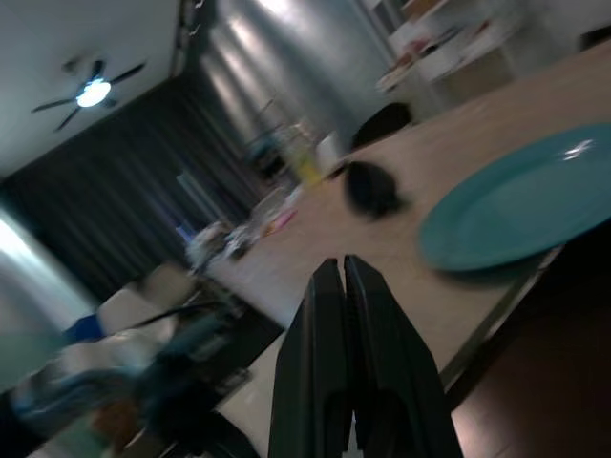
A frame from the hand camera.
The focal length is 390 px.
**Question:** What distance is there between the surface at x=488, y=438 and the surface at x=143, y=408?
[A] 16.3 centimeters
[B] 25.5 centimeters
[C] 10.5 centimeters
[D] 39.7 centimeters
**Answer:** [B] 25.5 centimeters

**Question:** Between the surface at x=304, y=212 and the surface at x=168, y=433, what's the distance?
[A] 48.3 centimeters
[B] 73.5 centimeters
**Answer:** [B] 73.5 centimeters

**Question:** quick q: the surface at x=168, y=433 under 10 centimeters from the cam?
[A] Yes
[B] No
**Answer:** [B] No

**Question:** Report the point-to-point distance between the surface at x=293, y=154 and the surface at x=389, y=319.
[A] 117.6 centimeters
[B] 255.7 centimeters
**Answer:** [A] 117.6 centimeters

